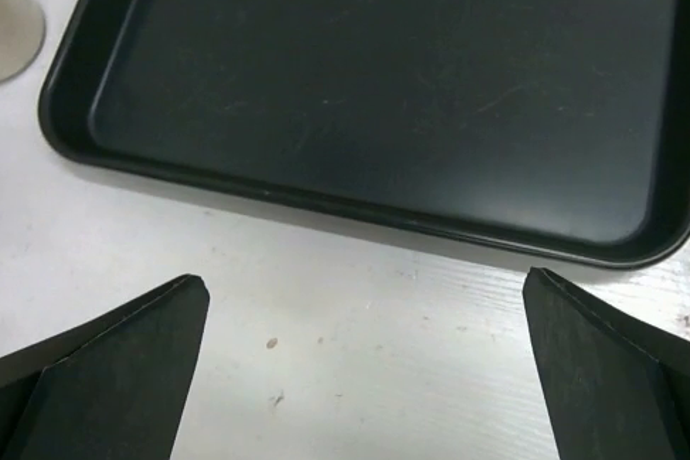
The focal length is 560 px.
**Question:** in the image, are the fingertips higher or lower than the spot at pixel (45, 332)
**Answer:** higher

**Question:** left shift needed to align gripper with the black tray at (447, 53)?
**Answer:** no

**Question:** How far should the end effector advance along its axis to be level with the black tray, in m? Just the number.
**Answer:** 0.184

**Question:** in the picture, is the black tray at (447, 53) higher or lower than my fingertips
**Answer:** higher

